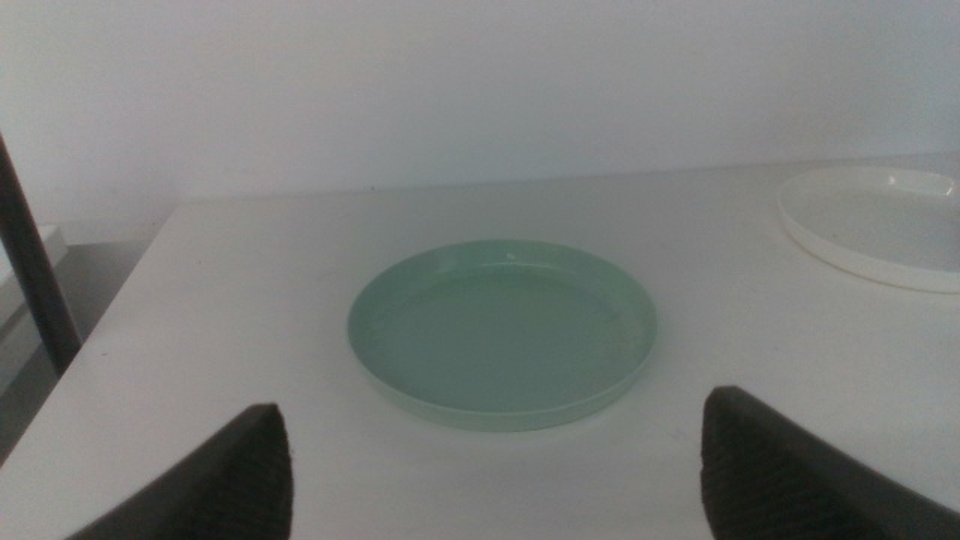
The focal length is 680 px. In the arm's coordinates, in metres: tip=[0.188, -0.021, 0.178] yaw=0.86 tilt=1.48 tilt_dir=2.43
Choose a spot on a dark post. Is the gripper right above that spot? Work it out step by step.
Dark post: pixel (33, 255)
Going straight down, the gripper lands: below the picture
Error right in the picture: about -0.262 m
Error up in the picture: about 0.267 m
Picture right, in the arm's axes = (cos(yaw), sin(yaw)) = (cos(0.86), sin(0.86)) = (0.652, 0.758)
Picture up, in the arm's axes = (-sin(yaw), cos(yaw)) = (-0.758, 0.652)
Move = error right * picture right + error up * picture up = -0.262 * (0.652, 0.758) + 0.267 * (-0.758, 0.652) = (-0.373, -0.025) m
Target = tip + move = (0.188, -0.021) + (-0.373, -0.025) = (-0.185, -0.046) m
Length of the move = sqrt((-0.373)^2 + (-0.025)^2) = 0.374 m
Lined up (within 0.02 m)? 0.374 >= 0.02, so no
